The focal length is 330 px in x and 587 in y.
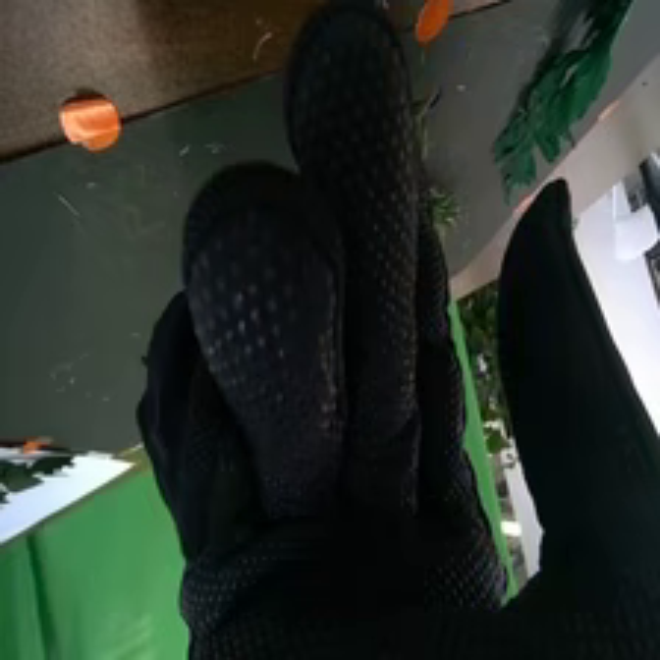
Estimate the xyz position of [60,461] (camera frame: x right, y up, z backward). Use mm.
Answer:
(-225, -62, -272)

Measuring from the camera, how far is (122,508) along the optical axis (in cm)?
119.1

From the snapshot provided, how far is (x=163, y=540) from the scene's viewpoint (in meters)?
1.183

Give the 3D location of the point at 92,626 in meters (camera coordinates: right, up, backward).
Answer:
(-0.821, -0.573, -1.126)

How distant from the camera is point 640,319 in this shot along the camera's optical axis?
2578 mm

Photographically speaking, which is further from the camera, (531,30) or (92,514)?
(92,514)

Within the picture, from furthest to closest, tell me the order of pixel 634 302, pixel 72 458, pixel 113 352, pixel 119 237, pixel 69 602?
pixel 634 302, pixel 69 602, pixel 72 458, pixel 113 352, pixel 119 237

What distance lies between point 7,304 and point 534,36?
22.9 centimetres

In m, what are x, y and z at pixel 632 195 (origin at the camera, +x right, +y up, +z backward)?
(2.190, 0.545, -2.422)

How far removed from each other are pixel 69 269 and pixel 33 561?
1.430 metres

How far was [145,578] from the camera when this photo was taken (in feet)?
3.821

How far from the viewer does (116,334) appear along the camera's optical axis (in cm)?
18.2

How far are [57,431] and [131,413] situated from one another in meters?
0.049

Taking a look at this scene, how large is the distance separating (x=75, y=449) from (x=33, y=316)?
159mm

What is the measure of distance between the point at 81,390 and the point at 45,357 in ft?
0.137

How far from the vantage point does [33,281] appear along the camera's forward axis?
0.421 feet

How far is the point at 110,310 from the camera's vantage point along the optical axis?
163 millimetres

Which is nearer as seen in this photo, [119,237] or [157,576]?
[119,237]

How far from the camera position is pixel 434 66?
134 millimetres

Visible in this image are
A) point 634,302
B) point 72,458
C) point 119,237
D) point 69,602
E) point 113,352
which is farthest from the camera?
point 634,302

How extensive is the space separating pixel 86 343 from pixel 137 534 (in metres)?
1.229

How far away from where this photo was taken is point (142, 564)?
3.838 ft

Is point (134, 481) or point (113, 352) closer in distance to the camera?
point (113, 352)
